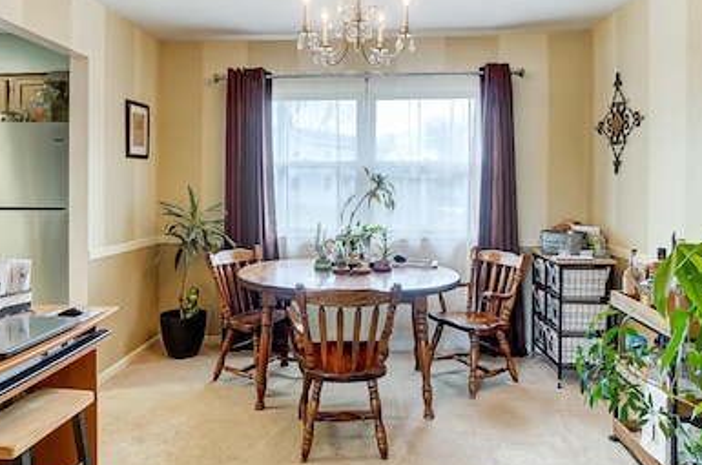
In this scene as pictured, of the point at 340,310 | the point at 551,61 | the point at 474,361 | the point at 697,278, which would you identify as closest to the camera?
the point at 697,278

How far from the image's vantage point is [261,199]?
4.24 metres

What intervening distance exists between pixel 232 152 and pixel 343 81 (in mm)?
1088

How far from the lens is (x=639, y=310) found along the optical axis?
247 centimetres

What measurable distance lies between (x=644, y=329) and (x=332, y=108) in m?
2.79

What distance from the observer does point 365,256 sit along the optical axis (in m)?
3.73

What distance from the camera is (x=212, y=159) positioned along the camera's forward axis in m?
4.40

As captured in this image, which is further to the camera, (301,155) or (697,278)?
(301,155)

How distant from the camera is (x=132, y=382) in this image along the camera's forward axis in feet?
11.7

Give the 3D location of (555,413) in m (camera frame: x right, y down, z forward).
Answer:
(1.21, 1.06, 3.13)

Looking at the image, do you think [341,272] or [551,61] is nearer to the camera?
[341,272]

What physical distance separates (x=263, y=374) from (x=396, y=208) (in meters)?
1.78

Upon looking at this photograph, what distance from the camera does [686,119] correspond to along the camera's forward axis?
2.89m

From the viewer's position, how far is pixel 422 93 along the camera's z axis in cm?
420

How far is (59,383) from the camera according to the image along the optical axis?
2389mm

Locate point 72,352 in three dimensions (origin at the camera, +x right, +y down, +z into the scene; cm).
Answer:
(-110, 47, 208)

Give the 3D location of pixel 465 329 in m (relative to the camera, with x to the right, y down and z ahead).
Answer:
(0.74, 0.61, 3.39)

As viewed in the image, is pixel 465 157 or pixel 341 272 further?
pixel 465 157

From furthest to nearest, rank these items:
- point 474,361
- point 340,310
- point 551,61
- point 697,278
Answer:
point 551,61
point 474,361
point 340,310
point 697,278

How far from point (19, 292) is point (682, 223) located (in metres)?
3.44

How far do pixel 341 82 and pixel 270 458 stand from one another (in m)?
2.86

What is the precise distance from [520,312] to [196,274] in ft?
8.85

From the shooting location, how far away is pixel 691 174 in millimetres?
2863
